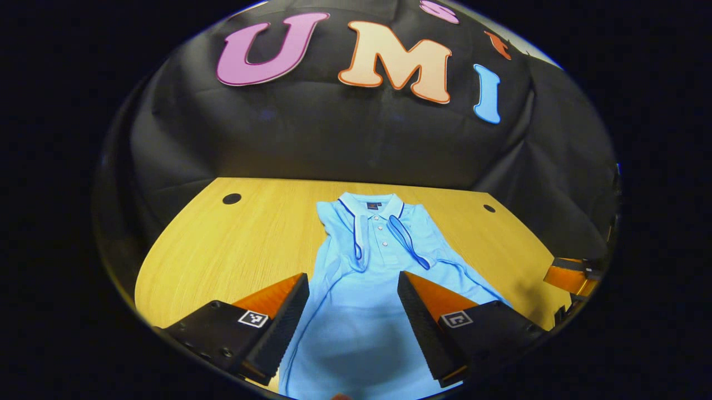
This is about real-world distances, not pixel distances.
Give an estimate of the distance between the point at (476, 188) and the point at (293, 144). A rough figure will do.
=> 70 centimetres
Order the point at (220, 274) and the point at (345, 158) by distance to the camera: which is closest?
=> The point at (220, 274)
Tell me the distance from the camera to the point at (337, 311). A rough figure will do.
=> 19 centimetres
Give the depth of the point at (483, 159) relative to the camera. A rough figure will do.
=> 53 centimetres
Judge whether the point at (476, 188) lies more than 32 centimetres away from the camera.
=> Yes
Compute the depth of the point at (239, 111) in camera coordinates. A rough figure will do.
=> 33 centimetres
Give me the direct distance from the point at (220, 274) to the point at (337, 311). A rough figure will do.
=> 19 centimetres
